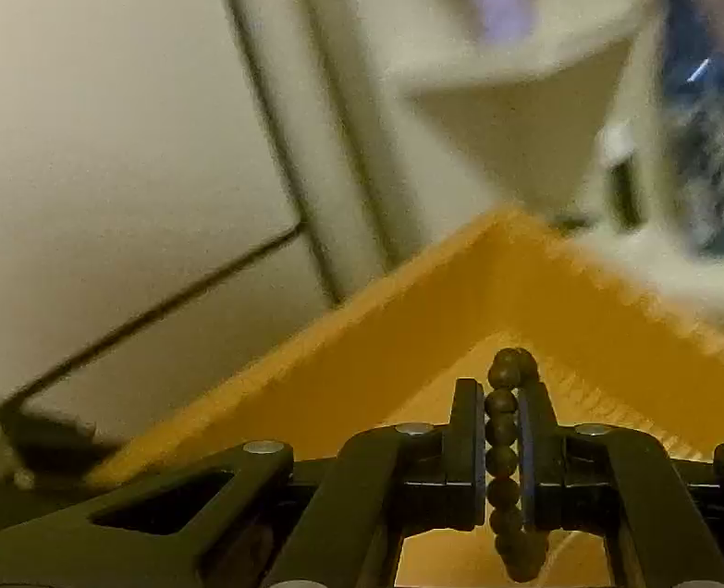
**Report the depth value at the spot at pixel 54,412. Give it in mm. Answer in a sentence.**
The spot at pixel 54,412 appears at a camera distance of 504 millimetres.

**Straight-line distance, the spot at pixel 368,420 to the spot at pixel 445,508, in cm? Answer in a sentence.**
The spot at pixel 368,420 and the spot at pixel 445,508 sit about 24.3 centimetres from each other.

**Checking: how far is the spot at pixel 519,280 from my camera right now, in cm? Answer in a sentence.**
From where the picture was taken, the spot at pixel 519,280 is about 36.1 centimetres away.

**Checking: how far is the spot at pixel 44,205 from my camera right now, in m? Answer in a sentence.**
In this image, the depth of the spot at pixel 44,205 is roughly 0.484 metres.

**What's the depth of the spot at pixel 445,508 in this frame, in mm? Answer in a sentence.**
Along the camera's viewing axis, the spot at pixel 445,508 is 87 millimetres out.

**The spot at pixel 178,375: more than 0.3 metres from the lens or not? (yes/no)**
yes

